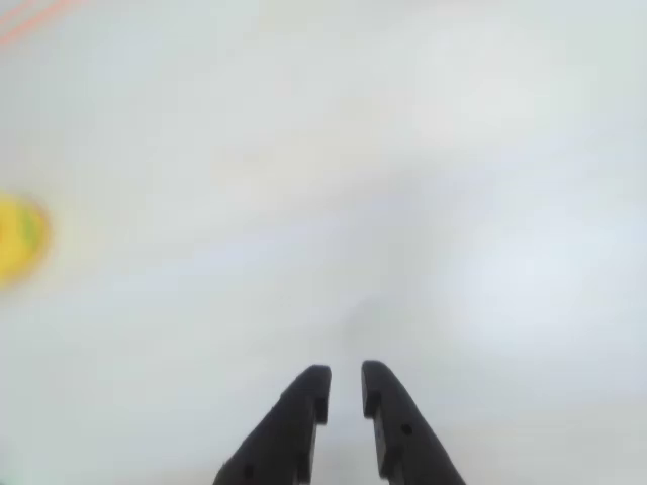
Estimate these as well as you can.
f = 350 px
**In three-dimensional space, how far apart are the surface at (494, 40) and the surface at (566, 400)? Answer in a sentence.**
Between the surface at (494, 40) and the surface at (566, 400), the distance is 18.0 cm.

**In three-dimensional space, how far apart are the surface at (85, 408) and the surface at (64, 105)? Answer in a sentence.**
Between the surface at (85, 408) and the surface at (64, 105), the distance is 24.3 cm.

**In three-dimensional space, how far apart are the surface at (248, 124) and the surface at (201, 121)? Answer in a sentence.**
Between the surface at (248, 124) and the surface at (201, 121), the distance is 3.6 cm.

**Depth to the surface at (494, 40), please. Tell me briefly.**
The scene depth at the surface at (494, 40) is 18.8 cm.

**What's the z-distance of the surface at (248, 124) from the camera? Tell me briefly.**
The surface at (248, 124) is at a depth of 22.2 cm.

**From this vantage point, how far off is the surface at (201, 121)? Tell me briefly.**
The scene depth at the surface at (201, 121) is 23.6 cm.

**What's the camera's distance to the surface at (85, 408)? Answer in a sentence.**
The surface at (85, 408) has a depth from the camera of 19.3 cm.

